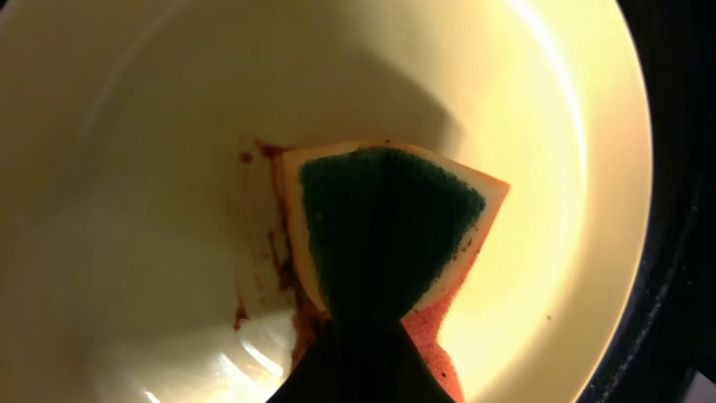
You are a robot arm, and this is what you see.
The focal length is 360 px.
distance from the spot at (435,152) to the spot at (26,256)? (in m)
0.098 m
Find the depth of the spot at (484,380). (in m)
0.124 m
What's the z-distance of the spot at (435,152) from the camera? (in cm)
10.6 cm
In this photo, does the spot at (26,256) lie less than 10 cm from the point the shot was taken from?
Yes
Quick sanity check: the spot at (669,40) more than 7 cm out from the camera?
Yes
